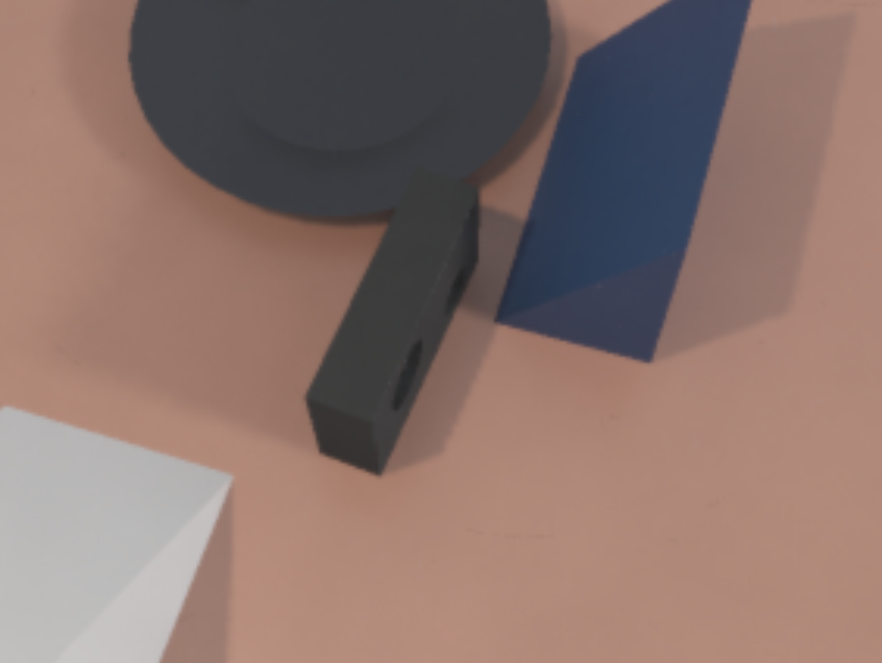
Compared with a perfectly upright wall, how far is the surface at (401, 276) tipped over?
Approximately 90°
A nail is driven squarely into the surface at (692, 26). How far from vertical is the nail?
Approximately 56°
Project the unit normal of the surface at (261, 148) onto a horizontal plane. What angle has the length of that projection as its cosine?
Approximately 68°
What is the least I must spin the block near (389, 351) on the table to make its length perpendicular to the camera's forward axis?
Approximately 68°
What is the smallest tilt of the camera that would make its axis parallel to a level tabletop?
Approximately 64°
